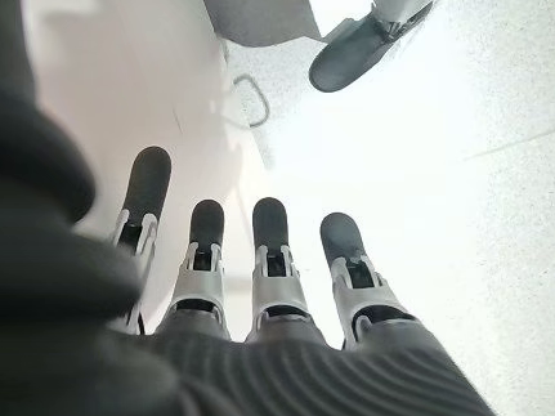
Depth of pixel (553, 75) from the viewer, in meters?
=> About 0.616 m from the camera.
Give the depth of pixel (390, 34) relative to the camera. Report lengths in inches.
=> I'd say 22.4 in.
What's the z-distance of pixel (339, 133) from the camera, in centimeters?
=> The depth is 63.9 cm.
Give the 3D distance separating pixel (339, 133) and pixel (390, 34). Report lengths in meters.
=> They're about 0.148 m apart.
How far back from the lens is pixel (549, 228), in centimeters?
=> The depth is 65.6 cm.
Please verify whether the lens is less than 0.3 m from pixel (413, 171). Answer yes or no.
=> no
